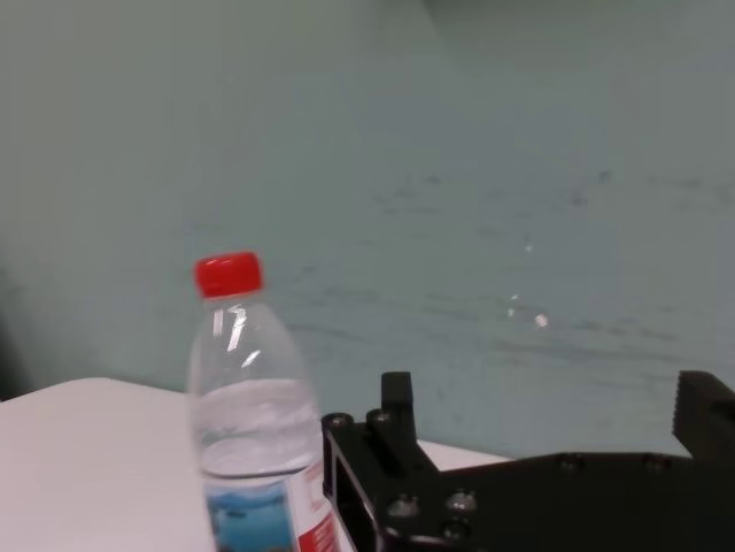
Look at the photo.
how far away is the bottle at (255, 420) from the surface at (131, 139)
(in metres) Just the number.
0.615

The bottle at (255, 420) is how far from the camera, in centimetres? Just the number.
32.9

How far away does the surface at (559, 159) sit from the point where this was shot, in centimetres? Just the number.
50.8

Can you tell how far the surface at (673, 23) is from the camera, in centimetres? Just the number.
43.9

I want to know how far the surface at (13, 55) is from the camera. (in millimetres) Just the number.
970

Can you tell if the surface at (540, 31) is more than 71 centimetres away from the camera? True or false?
false

